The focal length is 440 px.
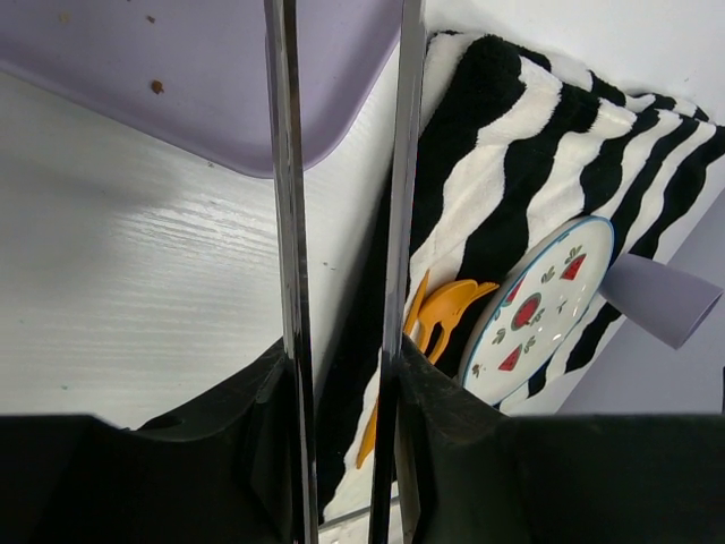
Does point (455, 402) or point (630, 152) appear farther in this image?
point (630, 152)

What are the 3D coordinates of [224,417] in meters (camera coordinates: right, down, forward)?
(-0.023, 0.023, 0.072)

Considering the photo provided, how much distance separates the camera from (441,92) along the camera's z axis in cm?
19.2

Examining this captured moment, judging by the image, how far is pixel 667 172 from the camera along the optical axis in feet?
1.528

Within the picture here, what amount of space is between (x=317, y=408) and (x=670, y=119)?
0.355 metres

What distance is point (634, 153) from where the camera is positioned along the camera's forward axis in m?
0.373

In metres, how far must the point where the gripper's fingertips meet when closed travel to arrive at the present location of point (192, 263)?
0.072

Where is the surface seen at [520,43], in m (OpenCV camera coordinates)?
(0.079, -0.119, 0.223)

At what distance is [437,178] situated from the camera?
0.215m

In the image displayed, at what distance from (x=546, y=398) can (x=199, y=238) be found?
25.76 inches

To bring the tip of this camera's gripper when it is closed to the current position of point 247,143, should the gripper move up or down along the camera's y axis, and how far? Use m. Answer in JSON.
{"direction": "up", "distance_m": 0.065}

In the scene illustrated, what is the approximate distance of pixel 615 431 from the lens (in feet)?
0.109

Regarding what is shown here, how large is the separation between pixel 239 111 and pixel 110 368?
0.115 m

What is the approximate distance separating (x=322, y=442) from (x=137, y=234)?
18.9cm

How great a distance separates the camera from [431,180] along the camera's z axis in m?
0.213

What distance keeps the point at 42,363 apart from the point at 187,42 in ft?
0.404

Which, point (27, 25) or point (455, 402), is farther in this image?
point (27, 25)

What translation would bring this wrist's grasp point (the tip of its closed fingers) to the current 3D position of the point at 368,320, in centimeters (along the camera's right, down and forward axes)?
(0.8, 0.7, 9.5)

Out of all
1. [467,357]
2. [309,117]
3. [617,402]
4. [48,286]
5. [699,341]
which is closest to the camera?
[48,286]

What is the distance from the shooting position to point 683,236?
2.310ft

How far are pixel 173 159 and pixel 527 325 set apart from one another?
1.192ft

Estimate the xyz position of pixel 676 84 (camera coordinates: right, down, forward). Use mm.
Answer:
(263, -164, 371)

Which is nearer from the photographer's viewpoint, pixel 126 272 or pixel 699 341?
pixel 126 272

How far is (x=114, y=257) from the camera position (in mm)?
155

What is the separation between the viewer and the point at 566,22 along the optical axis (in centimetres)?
23.5

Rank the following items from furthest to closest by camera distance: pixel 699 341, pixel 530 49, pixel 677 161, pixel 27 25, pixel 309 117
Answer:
pixel 699 341 > pixel 677 161 > pixel 530 49 > pixel 309 117 > pixel 27 25

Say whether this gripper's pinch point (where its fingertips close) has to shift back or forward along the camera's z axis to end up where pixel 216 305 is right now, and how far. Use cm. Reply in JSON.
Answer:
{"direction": "forward", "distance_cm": 4.6}
